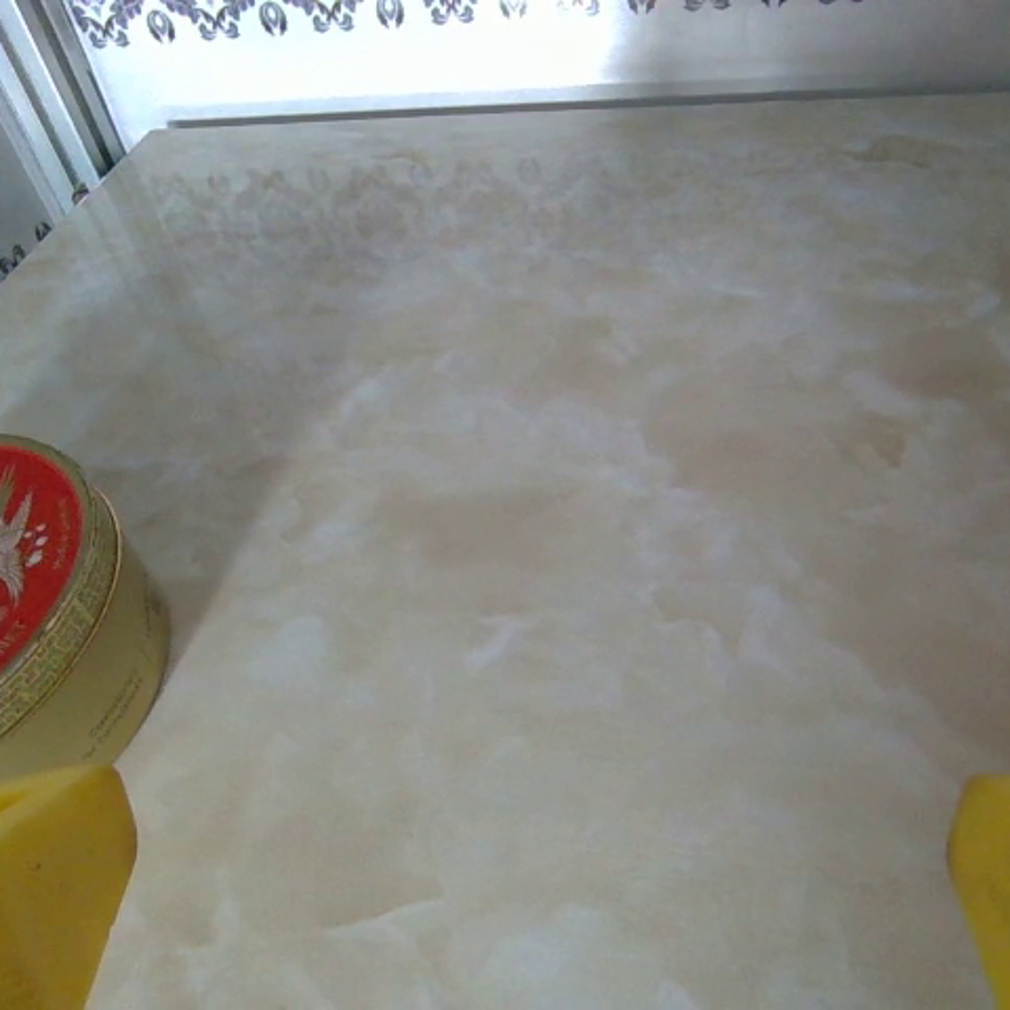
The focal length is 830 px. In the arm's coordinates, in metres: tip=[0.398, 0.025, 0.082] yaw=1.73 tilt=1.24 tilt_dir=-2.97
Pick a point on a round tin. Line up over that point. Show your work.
Round tin: pixel (19, 615)
Where the gripper would land: (558, 992)
Gap right in the image ≈ -0.102 m
Gap up in the image ≈ 0.056 m
Image right, in the arm's axes = (cos(yaw), sin(yaw)) = (cos(1.73), sin(1.73)) = (-0.159, 0.987)
Image up, in the arm's axes = (-sin(yaw), cos(yaw)) = (-0.987, -0.159)
Move = gap right × image right + gap up × image up = -0.102 × (-0.159, 0.987) + 0.056 × (-0.987, -0.159) = (-0.039, -0.110) m
Target = tip + move = (0.398, 0.025) + (-0.039, -0.110) = (0.359, -0.085) m
Distance to move = √((-0.039)² + (-0.110)²) = 0.117 m
Lined up already (within 0.02 m)? 0.117 ≥ 0.02, so no
